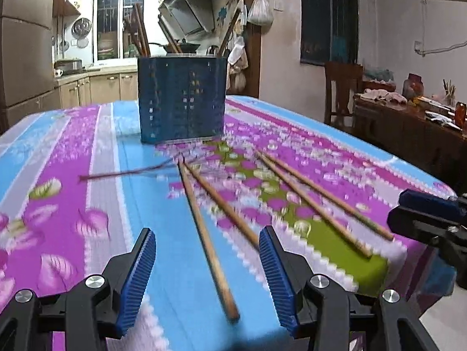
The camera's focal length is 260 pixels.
Q: Quick check: is the blue perforated holder near (180, 88) narrow enough for fingers that open to 0.1 m?
[1] Yes
[2] No
A: [2] No
Q: Suppose the tall fridge near (6, 80) doesn't move. Would the blue perforated holder near (180, 88) have to travel farther from the camera or closer to the camera to reach it?
[1] farther
[2] closer
A: [1] farther
Q: To reach the tall fridge near (6, 80), does the blue perforated holder near (180, 88) need to go left or right, judging by the image?
[1] right
[2] left
A: [2] left
